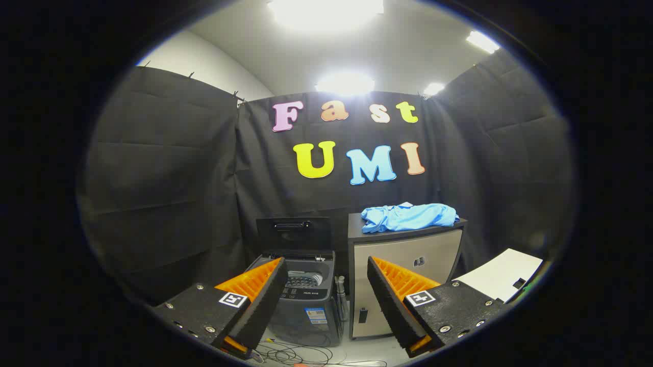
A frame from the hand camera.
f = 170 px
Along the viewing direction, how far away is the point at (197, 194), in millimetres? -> 762
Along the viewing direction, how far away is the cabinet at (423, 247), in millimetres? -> 399
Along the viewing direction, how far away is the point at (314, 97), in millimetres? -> 1247
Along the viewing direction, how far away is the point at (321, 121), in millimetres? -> 1249
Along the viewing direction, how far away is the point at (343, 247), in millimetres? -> 1176
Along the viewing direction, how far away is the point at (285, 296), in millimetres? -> 386
